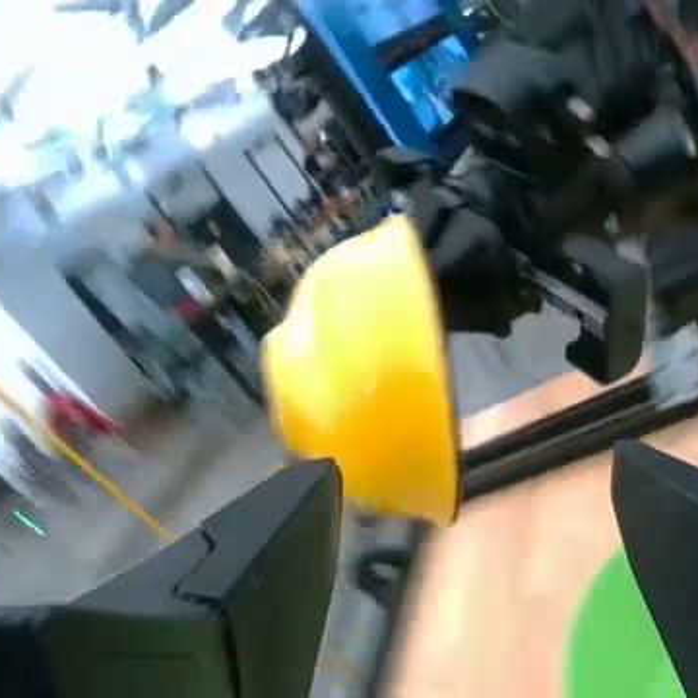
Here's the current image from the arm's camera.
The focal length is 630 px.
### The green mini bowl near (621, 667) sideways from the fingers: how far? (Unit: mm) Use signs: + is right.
63

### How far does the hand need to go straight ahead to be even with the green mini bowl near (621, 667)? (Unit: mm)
71

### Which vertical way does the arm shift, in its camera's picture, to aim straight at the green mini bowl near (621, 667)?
down

